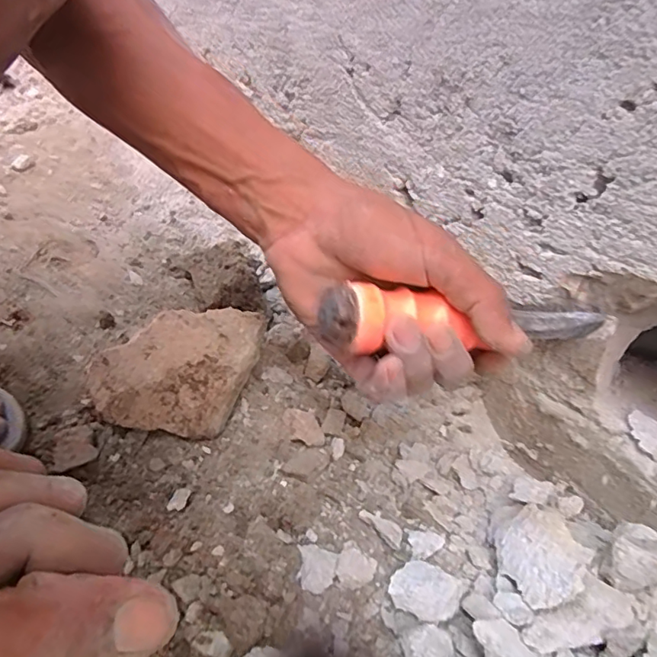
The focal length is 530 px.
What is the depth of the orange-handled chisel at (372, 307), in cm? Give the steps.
Edges: (321, 298), (591, 333)
Actual span ~ 14.5 cm
Span in the image = sqrt((591 - 321)**2 + (333 - 298)**2) = 272 px
Depth = focal length * actual span / span in the image = 530 * 14.5 / 272 = 28.3 cm
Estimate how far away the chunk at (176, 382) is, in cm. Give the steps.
Edges: (87, 374), (250, 373)
Actual span ~ 11.7 cm
Span in the image = sqrt((250 - 87)**2 + (374 - 373)**2) = 163 px
Depth = focal length * actual span / span in the image = 530 * 11.7 / 163 = 38.0 cm
